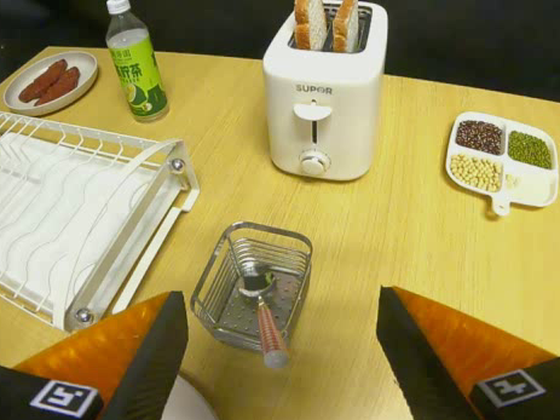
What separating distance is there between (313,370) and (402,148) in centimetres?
32.4

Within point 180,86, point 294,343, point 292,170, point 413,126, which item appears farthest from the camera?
point 180,86

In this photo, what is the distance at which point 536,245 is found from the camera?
0.369 m

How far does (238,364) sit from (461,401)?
27.5 centimetres

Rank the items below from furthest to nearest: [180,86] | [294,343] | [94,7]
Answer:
[94,7] → [180,86] → [294,343]

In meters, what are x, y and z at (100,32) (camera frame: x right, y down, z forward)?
(-0.412, -0.442, 0.744)

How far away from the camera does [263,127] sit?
52.4 centimetres

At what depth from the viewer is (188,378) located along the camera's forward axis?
31.6cm

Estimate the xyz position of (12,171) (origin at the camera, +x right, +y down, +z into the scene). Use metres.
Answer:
(-0.390, -0.046, 0.484)

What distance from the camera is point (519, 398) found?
2.67 inches

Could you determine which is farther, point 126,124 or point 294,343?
point 126,124

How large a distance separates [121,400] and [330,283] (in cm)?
30.2

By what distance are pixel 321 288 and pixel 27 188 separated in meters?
0.406

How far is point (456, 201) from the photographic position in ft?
1.376

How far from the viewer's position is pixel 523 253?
14.38 inches

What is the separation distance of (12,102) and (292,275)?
61.9 cm

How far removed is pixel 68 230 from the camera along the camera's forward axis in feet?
1.367

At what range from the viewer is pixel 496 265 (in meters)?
0.361

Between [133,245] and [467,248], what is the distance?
1.113 feet

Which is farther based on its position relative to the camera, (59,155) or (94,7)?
(94,7)

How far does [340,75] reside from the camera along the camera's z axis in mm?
341

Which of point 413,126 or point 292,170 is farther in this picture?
point 413,126

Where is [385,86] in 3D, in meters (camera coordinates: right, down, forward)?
(0.165, -0.215, 0.571)
